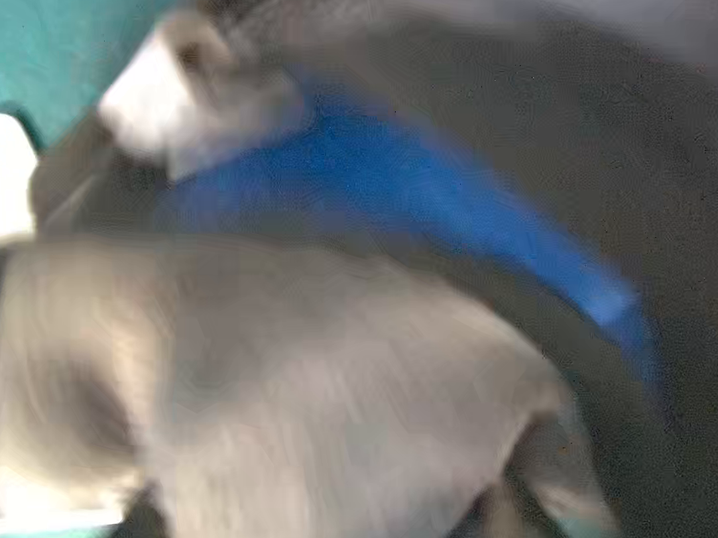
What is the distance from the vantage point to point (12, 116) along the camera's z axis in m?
0.11

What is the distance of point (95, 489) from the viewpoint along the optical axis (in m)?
0.09

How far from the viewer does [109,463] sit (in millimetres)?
84

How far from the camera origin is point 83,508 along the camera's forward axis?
0.09 m

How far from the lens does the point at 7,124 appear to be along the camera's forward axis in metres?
0.11

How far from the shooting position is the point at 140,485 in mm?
85

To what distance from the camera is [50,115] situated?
0.11 metres
